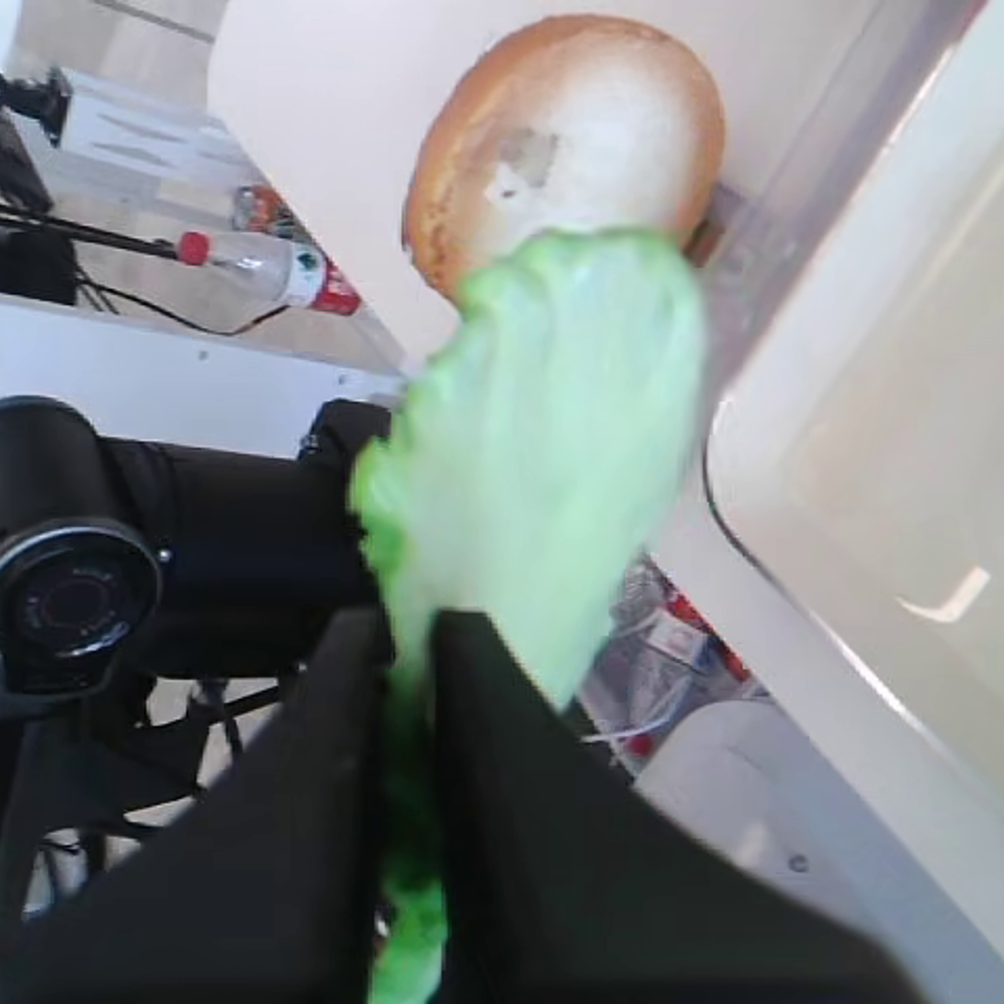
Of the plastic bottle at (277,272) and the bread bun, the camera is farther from the plastic bottle.
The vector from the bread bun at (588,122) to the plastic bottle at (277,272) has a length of 32.8 inches.
